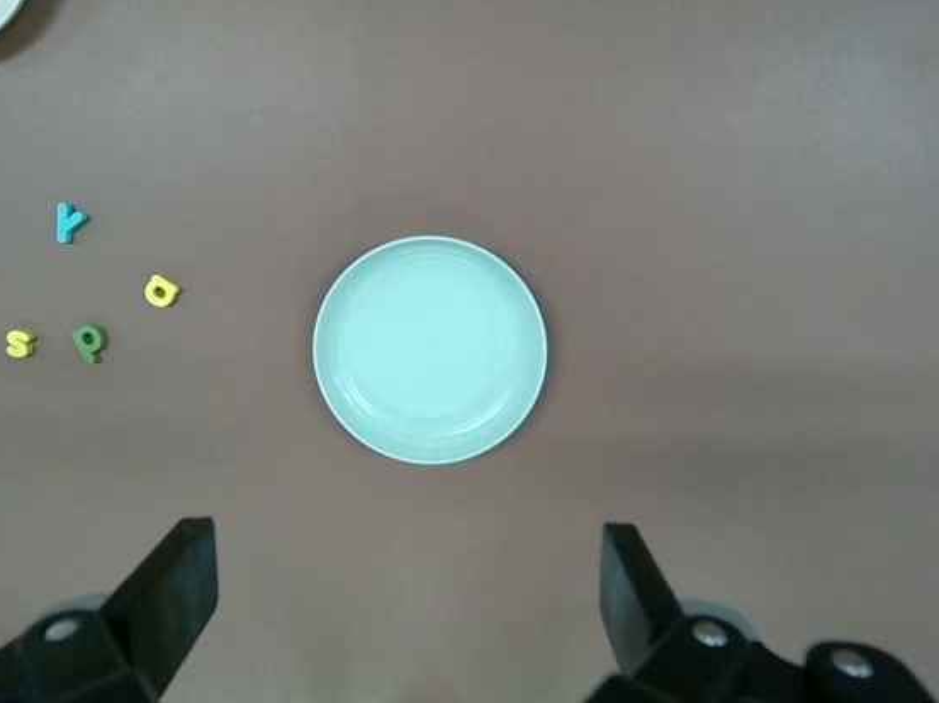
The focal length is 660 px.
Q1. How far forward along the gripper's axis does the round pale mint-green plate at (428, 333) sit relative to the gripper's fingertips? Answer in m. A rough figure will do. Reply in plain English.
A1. 0.41m in the pointing direction.

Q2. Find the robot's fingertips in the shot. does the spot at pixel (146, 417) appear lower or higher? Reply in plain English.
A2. In the shot, the spot at pixel (146, 417) appears higher than the robot's fingertips.

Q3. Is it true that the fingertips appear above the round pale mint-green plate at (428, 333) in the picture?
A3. No.

